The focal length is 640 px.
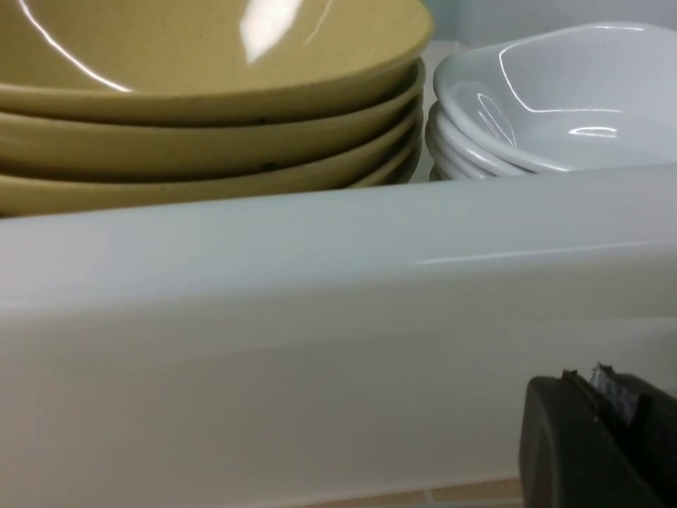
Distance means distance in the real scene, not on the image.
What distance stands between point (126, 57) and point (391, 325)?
0.877ft

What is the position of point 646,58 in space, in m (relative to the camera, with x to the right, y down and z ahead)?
(0.131, -0.083, 0.273)

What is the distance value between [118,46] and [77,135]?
18.6cm

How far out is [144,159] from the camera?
0.185 m

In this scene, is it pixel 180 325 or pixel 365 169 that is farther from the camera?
pixel 365 169

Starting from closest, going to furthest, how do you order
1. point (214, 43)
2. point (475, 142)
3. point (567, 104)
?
point (475, 142) → point (567, 104) → point (214, 43)

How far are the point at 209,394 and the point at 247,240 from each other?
0.039m

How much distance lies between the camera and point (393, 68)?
21.6cm

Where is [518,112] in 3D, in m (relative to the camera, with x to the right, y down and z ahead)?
(0.072, -0.057, 0.256)

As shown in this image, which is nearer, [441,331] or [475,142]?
[441,331]

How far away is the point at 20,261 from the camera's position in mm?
125

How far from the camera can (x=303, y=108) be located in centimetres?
19.6

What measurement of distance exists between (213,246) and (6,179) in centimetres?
8.8

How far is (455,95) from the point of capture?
0.774 ft

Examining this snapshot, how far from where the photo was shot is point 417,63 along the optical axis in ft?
0.806

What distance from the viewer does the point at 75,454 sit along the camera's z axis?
0.505 feet

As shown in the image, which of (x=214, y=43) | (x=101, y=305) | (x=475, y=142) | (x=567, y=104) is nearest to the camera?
(x=101, y=305)

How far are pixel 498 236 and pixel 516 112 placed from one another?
13.8cm

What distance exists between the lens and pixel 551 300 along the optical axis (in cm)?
13.9

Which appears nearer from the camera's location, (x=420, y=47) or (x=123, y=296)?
(x=123, y=296)

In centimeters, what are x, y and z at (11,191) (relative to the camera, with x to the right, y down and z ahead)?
(-9.4, -1.8, 18.5)

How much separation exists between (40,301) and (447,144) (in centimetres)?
15.2

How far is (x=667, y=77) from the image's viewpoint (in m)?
0.267
